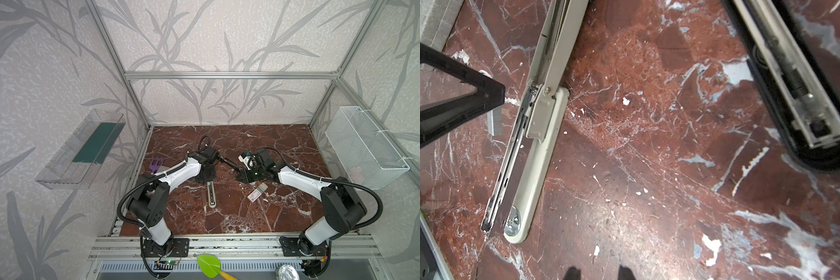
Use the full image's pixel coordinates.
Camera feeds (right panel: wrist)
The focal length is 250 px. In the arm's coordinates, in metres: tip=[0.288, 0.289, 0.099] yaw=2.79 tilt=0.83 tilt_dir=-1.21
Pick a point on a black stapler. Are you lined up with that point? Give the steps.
Black stapler: at (786, 48)
Where the gripper would land if lowered straight down: (670, 231)
Error right in the image ≈ 0.069 m
Error up in the image ≈ 0.091 m
Image right, in the arm's axes = (cos(yaw), sin(yaw)) = (cos(2.79), sin(2.79)) = (-0.939, 0.344)
Image up, in the arm's axes = (-sin(yaw), cos(yaw)) = (-0.344, -0.939)
Move = error right · image right + error up · image up = 0.069 · (-0.939, 0.344) + 0.091 · (-0.344, -0.939) = (-0.096, -0.062) m
Target = tip + move = (0.288, 0.289) + (-0.096, -0.062) = (0.192, 0.227) m
Length of the move = √((-0.096)² + (-0.062)²) = 0.114 m
Lined up (within 0.02 m)? 0.114 ≥ 0.02, so no
